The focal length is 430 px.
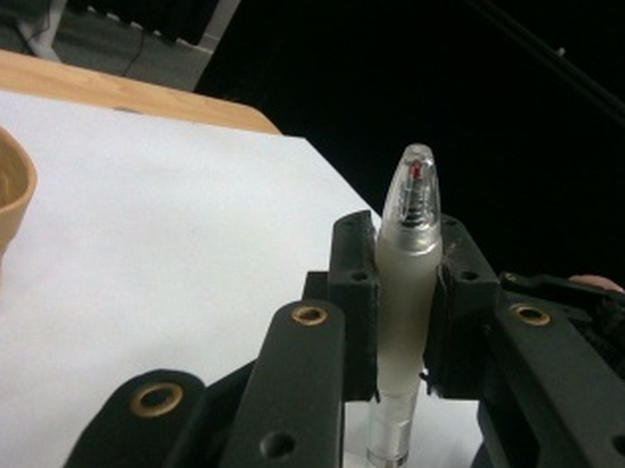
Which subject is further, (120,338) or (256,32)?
(256,32)

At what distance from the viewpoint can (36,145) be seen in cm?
30.7

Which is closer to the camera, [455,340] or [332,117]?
[455,340]

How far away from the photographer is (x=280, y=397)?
5.4 centimetres

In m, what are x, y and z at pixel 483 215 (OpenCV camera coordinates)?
(0.440, -0.049, 1.075)

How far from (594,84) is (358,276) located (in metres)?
1.123

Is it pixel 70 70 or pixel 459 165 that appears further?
pixel 459 165

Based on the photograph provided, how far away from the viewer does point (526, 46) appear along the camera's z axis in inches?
39.35

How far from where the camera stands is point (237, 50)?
142.7 cm

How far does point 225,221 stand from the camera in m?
0.367

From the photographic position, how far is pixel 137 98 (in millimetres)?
475

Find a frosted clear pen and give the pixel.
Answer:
(407,254)

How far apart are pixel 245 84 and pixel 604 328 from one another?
1422mm

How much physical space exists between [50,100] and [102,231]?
14.3cm

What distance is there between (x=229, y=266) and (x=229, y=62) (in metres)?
1.285

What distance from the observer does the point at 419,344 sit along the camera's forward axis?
87mm

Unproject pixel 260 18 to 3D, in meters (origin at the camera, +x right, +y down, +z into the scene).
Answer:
(-0.159, -0.676, 1.369)

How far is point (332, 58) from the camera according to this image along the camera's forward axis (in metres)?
1.297
